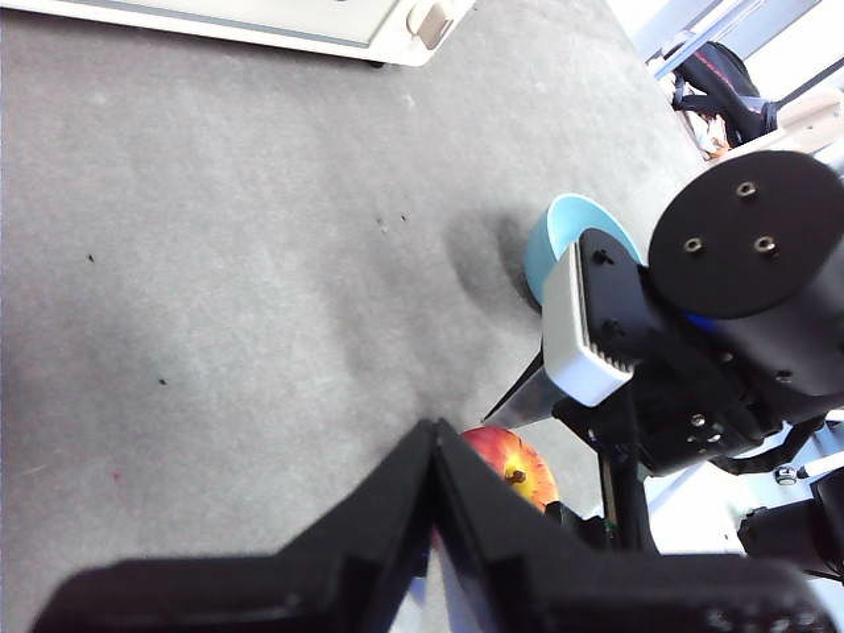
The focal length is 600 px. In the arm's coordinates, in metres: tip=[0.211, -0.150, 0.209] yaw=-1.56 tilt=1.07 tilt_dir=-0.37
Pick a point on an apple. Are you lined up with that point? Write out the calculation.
Apple: at (517, 462)
Where the gripper would land if lowered straight down: (180, 602)
Error right in the picture ≈ 0.140 m
Error up in the picture ≈ 0.069 m
Picture right, in the arm's axes = (cos(yaw), sin(yaw)) = (cos(-1.56), sin(-1.56)) = (0.011, -1.000)
Picture up, in the arm's axes = (-sin(yaw), cos(yaw)) = (1.000, 0.011)
Move = error right × picture right + error up × picture up = 0.140 × (0.011, -1.000) + 0.069 × (1.000, 0.011) = (0.071, -0.139) m
Goal = tip + move = (0.211, -0.150) + (0.071, -0.139) = (0.282, -0.289) m
Length of the move = √(0.071² + (-0.139)²) = 0.156 m
Lined up (within 0.02 m)? 0.156 ≥ 0.02, so no
